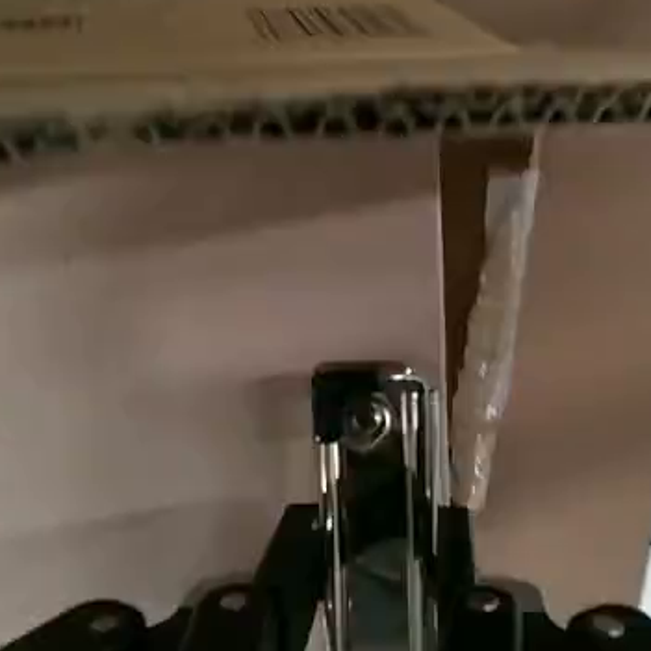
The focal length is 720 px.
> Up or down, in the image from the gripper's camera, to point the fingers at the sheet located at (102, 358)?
up
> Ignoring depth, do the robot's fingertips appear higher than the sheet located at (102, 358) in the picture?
no
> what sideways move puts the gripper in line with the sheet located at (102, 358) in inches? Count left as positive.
+2.5
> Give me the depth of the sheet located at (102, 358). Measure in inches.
6.3
